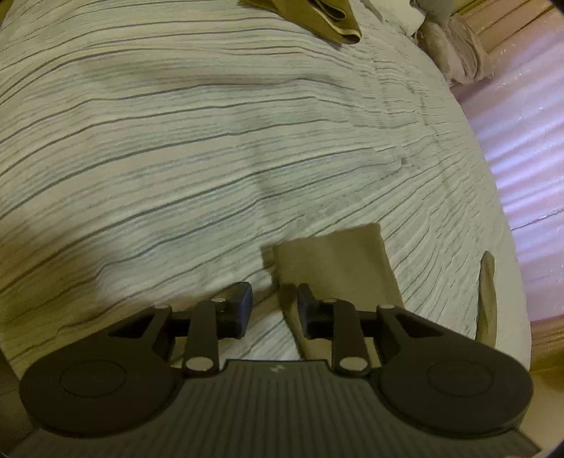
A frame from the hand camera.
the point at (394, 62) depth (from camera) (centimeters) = 42.6
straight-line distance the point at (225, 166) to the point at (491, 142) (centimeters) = 156.4
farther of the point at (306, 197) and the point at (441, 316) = point at (441, 316)
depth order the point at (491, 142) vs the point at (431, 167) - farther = point at (491, 142)
